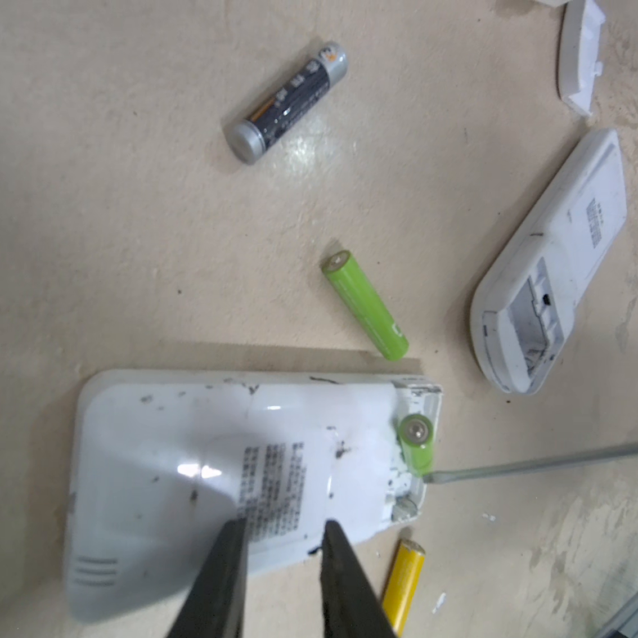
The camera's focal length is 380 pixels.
**Question:** In a left-right flipped copy of this picture, which side would the white remote control be on relative to the lime green battery near column 417, row 442, left or right?
[A] right [B] left
**Answer:** A

**Question:** Would it be false to say the white remote control is to the right of the black battery near column 286, row 103 from the camera's view?
[A] no [B] yes
**Answer:** B

**Question:** Supposing the image were spun a quarter turn four times, would the lime green battery near column 417, row 442 lie to the left or right of the black battery near column 286, row 103?
[A] right [B] left
**Answer:** A

**Question:** With only the camera's flash as light, would the white remote control receive less flash light than the yellow battery near column 403, row 584?
[A] yes [B] no
**Answer:** B

**Question:** If the photo were flipped upside down, which of the white remote control or the black battery near column 286, row 103 would end up nearer the bottom edge?
[A] the black battery [B] the white remote control
**Answer:** A

